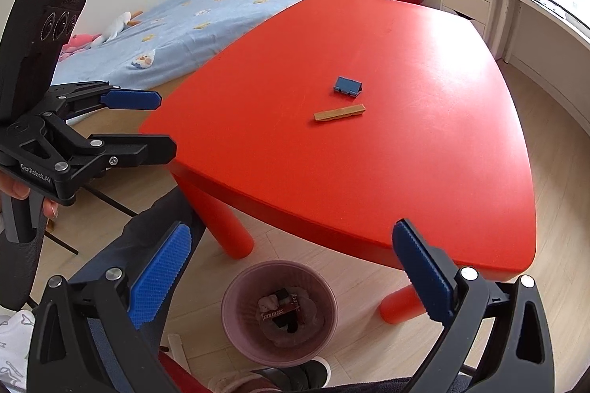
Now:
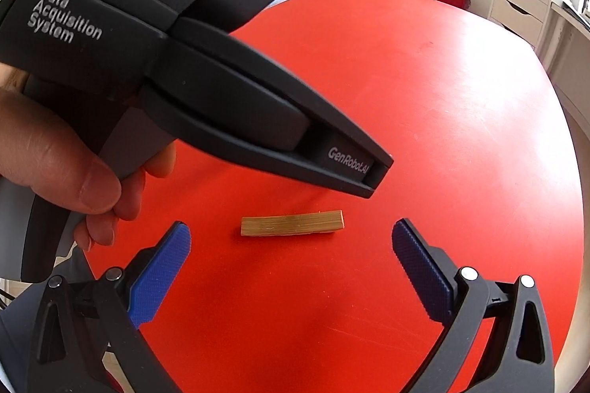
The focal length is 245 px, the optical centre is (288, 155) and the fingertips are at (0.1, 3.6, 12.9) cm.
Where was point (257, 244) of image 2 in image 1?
[325, 125]
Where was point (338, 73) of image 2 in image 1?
[336, 52]
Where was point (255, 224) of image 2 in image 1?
[322, 114]
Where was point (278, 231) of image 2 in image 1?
[334, 116]
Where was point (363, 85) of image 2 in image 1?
[353, 56]
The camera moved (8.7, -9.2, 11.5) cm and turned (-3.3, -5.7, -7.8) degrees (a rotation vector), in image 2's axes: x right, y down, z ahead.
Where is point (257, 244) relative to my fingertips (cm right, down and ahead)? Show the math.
In image 1: (325, 125)
Lens distortion: small
Without the rotation = (325, 125) rotated by (3.3, 5.7, 7.8) degrees = (356, 117)
Shift in y = 117 − 244 = -127 px
Pixels from centre = 117 − 155 = -38 px
Depth = (focal length × move down − pixels from centre × move ahead) / shift = (245 × (-9.2) − (-38) × 11.5) / (-127) = (-2254 − (-437)) / (-127) = -1817 / (-127) = 14.3 cm
Right of the camera ≈ -2.0 cm
Down from the camera ≈ 5.6 cm
Offset = (right, down, depth) − fingertips = (-2.0, 5.6, 14.3) − (0.1, 3.6, 12.9) = (-2.1, 2.0, 1.4) cm
Between the fingers? no
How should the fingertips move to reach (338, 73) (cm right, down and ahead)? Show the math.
In image 1: (336, 52)
Lens distortion: too large to triangulate
Depth by eye ≈ 23.3 cm
Right of the camera ≈ 5.0 cm
Down from the camera ≈ -8.2 cm
Offset = (right, down, depth) − fingertips = (5.0, -8.2, 23.3) − (0.1, 3.6, 12.9) = (4.9, -11.8, 10.4) cm
Between the fingers? no
